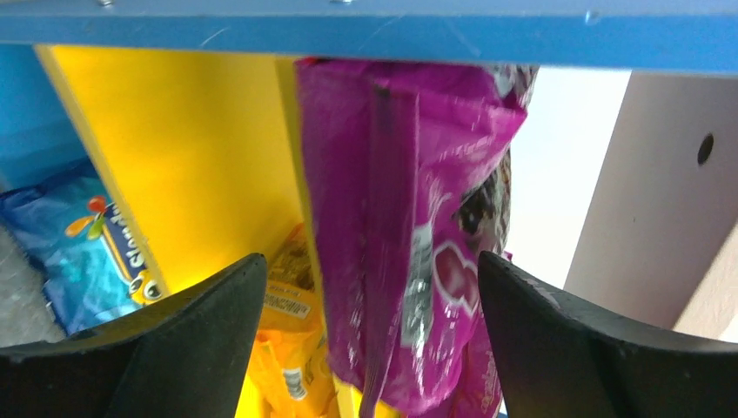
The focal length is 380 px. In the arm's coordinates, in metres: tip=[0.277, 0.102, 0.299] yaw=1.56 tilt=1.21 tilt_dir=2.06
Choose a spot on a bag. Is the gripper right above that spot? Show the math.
Bag: at (65, 222)
Going straight down, the gripper lands at: (370, 257)
Gap right in the picture ≈ 0.017 m, ignoring height (the point only appears left of the landing spot because of the viewpoint)
Gap up in the picture ≈ -0.039 m, ignoring height (the point only appears above the landing spot because of the viewpoint)
Picture right, in the arm's axes = (cos(yaw), sin(yaw)) = (cos(1.56), sin(1.56)) = (0.011, 1.000)
Picture up, in the arm's axes = (-sin(yaw), cos(yaw)) = (-1.000, 0.011)
Move = gap right × picture right + gap up × picture up = 0.017 × (0.011, 1.000) + (-0.039) × (-1.000, 0.011) = (0.039, 0.017) m
Goal = tip + move = (0.277, 0.102) + (0.039, 0.017) = (0.316, 0.119) m
Distance to move = √(0.039² + 0.017²) = 0.043 m
Lined up (within 0.02 m)? 0.043 ≥ 0.02, so no
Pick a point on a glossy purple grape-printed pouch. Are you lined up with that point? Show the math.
Glossy purple grape-printed pouch: at (411, 125)
Going straight down, the gripper lands at: (370, 257)
Gap right in the picture ≈ -0.029 m, ignoring height (the point only appears right of the landing spot because of the viewpoint)
Gap up in the picture ≈ 0.059 m
Picture right, in the arm's axes = (cos(yaw), sin(yaw)) = (cos(1.56), sin(1.56)) = (0.011, 1.000)
Picture up, in the arm's axes = (-sin(yaw), cos(yaw)) = (-1.000, 0.011)
Move = gap right × picture right + gap up × picture up = -0.029 × (0.011, 1.000) + 0.059 × (-1.000, 0.011) = (-0.059, -0.028) m
Goal = tip + move = (0.277, 0.102) + (-0.059, -0.028) = (0.218, 0.074) m
Distance to move = √((-0.059)² + (-0.028)²) = 0.065 m
Lined up (within 0.02 m)? 0.065 ≥ 0.02, so no
